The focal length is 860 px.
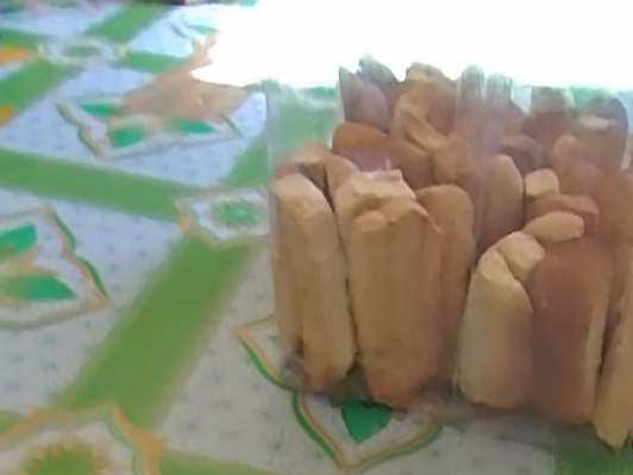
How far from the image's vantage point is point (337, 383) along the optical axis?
524mm

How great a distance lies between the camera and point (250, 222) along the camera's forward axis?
28.60 inches

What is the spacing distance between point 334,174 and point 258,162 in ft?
1.062

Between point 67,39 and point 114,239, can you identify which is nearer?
point 114,239

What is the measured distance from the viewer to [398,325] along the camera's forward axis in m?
0.492

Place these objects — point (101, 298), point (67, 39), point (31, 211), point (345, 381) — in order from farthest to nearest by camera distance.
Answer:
point (67, 39), point (31, 211), point (101, 298), point (345, 381)

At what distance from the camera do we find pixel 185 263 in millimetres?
669

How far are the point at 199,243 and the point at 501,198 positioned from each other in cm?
28.4

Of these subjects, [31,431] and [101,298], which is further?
[101,298]

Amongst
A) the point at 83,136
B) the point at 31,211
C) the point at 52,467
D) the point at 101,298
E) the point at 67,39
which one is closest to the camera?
the point at 52,467

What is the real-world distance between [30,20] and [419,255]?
2.554 feet

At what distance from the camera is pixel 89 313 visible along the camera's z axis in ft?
1.936

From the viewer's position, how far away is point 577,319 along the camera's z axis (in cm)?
45.1

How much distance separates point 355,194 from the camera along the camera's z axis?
0.473 metres

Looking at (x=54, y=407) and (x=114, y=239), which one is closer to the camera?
(x=54, y=407)

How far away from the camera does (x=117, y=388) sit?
1.771ft

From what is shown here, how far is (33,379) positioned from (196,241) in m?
0.192

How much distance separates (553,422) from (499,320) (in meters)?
0.076

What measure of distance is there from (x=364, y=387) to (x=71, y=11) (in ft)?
2.389

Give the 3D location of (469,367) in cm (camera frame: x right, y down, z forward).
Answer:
(9.1, 7.7, 51.3)

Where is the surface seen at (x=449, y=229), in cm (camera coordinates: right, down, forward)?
(7.2, -0.5, 46.6)

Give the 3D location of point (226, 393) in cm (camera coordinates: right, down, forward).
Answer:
(-5.5, 9.5, 53.2)

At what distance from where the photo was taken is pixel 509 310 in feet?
1.523
